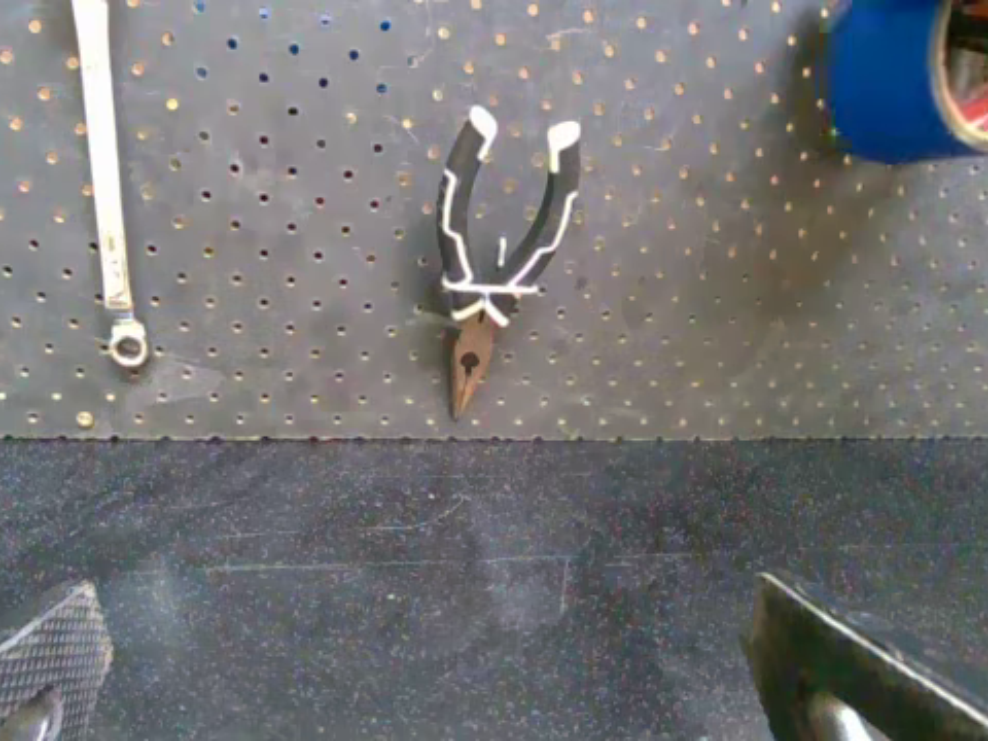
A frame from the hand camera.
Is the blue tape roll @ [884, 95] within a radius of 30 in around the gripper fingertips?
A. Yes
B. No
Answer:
A
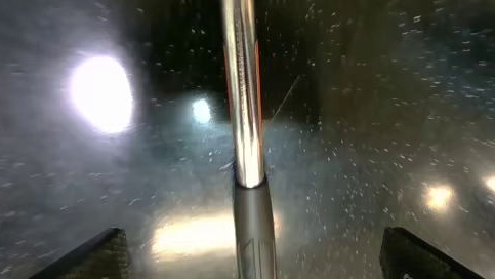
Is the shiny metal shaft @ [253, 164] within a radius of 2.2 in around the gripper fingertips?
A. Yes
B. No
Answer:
A
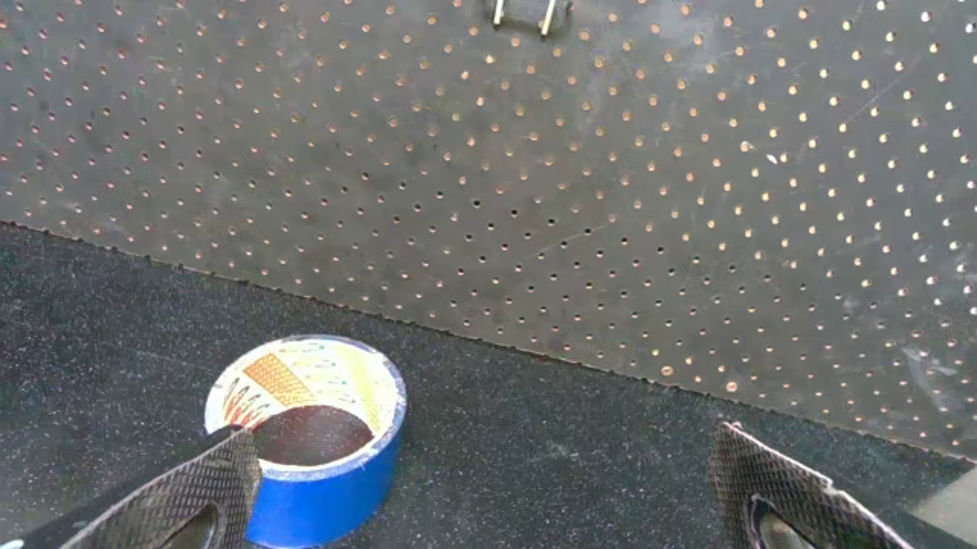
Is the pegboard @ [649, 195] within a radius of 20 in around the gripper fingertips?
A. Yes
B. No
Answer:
A
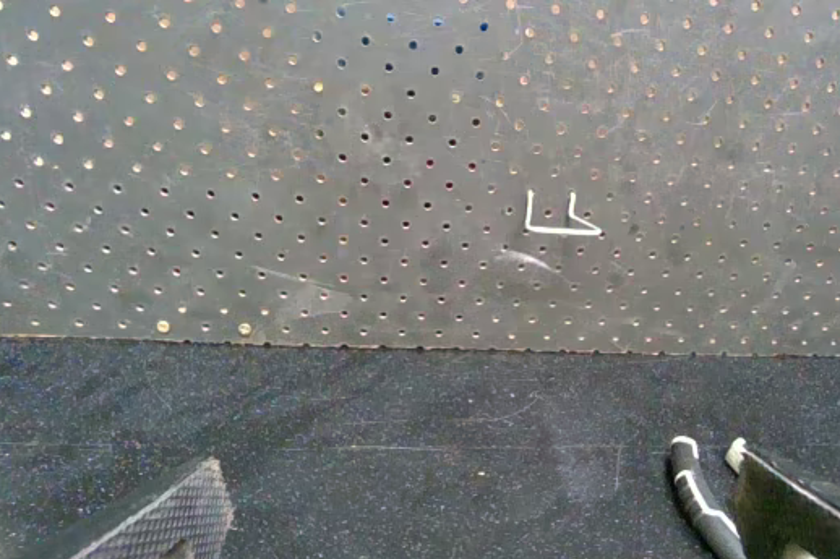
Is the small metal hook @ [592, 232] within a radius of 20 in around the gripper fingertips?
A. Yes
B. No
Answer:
A
